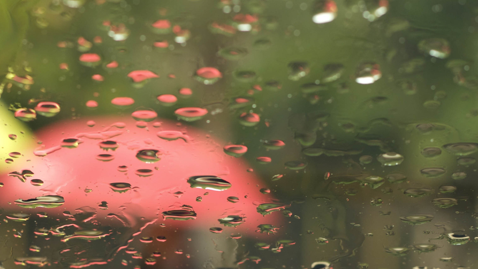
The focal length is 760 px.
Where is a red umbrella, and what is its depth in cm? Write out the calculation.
Position in the image: (138, 176)
Edges: (16, 165), (275, 206)
Size in the image = sqrt((275 - 16)**2 + (206 - 165)**2) = 262 px
Actual size ~ 96.8 cm
Distance from the camera = focal length * actual size / size in the image = 760 * 96.8 / 262 = 280.8 cm
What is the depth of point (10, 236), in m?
2.850
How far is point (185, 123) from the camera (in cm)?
273.1
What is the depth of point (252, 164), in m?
2.790
